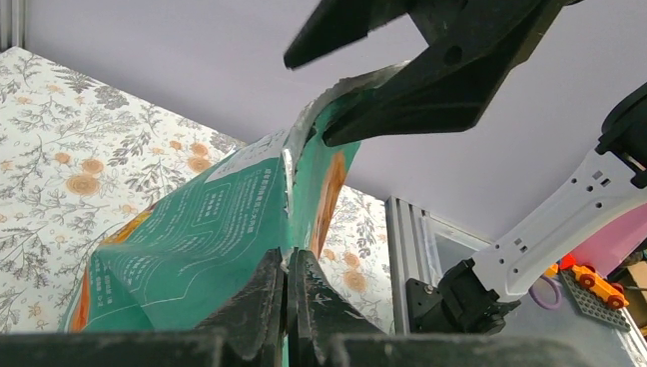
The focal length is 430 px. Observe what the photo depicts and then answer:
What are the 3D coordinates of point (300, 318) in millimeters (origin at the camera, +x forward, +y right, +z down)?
(85, -5, 27)

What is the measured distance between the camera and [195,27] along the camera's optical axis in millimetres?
694

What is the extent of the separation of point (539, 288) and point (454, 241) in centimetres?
18.9

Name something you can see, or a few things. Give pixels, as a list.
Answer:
- pouch [204,221]

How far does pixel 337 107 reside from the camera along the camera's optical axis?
0.210 m

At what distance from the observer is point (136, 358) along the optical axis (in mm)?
31

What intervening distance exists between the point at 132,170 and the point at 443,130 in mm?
506

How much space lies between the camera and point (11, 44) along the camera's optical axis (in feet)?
2.283

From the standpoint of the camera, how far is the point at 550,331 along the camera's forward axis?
2.531ft

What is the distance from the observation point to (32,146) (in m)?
0.556

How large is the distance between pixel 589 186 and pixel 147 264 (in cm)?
42.7

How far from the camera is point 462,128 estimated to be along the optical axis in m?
0.230

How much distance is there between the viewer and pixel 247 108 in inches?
30.33

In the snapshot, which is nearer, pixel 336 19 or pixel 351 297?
pixel 336 19

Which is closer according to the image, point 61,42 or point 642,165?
point 642,165

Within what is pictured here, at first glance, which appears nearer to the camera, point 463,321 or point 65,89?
point 463,321

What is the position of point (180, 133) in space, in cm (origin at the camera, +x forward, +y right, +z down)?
(71.8, -24.3, -8.4)

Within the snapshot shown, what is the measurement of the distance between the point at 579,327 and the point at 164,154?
2.681 feet
